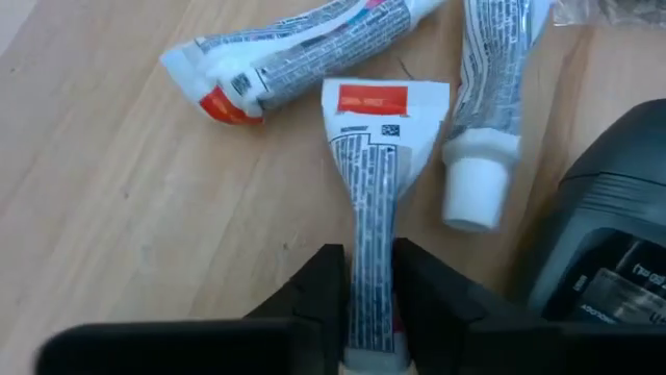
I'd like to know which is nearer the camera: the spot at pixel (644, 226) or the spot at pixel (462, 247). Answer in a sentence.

The spot at pixel (644, 226) is closer.

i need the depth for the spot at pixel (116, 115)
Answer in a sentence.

It's about 10.7 centimetres away.

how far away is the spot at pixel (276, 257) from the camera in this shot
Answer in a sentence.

The spot at pixel (276, 257) sits about 10.3 centimetres away.

